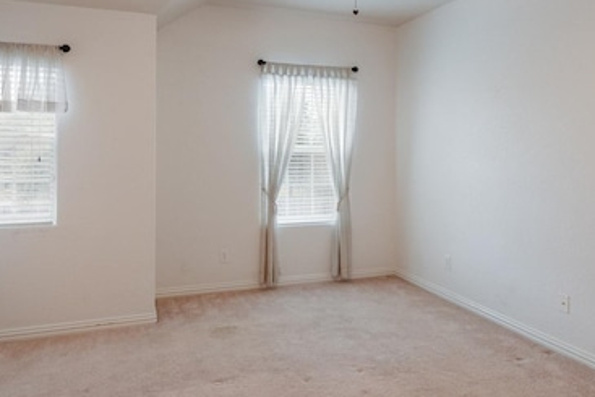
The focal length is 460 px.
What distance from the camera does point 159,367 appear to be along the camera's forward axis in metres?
2.91

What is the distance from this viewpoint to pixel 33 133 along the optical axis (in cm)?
328

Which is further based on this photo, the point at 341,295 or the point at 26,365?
the point at 341,295

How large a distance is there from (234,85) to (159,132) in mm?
806

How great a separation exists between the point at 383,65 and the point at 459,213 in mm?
1759

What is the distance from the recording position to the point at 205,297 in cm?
421

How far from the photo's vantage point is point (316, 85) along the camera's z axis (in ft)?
14.7

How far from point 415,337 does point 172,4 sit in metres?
3.03

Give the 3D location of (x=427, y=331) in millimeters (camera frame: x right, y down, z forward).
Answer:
(945, 957, 3459)

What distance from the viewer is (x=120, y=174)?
3.49 m

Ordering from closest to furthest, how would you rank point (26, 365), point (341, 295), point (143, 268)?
point (26, 365), point (143, 268), point (341, 295)

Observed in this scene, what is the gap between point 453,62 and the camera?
3970mm

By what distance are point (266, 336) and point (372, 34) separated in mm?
3128

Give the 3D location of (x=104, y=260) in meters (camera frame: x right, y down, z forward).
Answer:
(-1.45, 0.45, 3.52)

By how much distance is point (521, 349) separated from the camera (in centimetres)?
316

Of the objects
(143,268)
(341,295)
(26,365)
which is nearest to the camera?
(26,365)

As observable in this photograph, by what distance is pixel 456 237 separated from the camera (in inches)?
159

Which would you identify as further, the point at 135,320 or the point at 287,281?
the point at 287,281

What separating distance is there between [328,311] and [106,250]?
1807mm

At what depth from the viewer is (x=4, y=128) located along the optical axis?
3213mm

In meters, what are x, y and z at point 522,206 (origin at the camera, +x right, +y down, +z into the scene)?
(1.63, 0.05, 3.34)

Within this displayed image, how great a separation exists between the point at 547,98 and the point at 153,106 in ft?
9.33

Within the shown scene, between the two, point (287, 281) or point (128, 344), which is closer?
point (128, 344)
